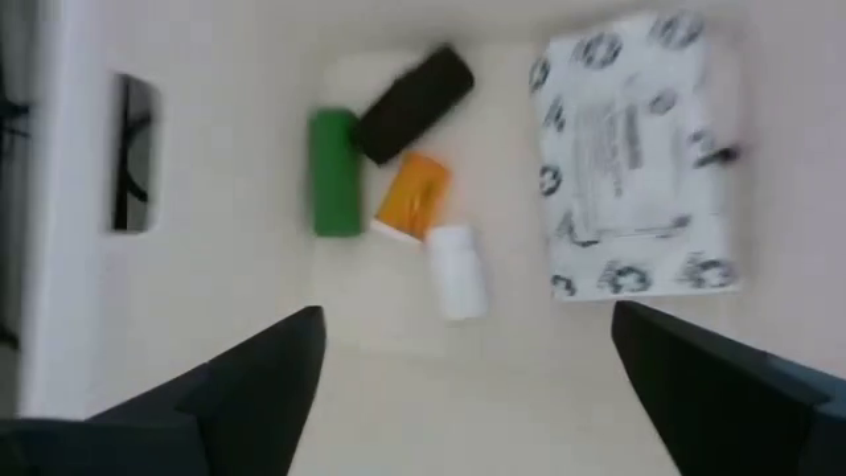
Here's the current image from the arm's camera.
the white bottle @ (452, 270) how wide For the white bottle @ (452, 270), the width is 0.042m.
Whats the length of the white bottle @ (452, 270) The overall length of the white bottle @ (452, 270) works out to 0.078m.
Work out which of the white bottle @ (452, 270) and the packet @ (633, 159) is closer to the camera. Of the white bottle @ (452, 270) and the packet @ (633, 159), nearest the camera position is the packet.
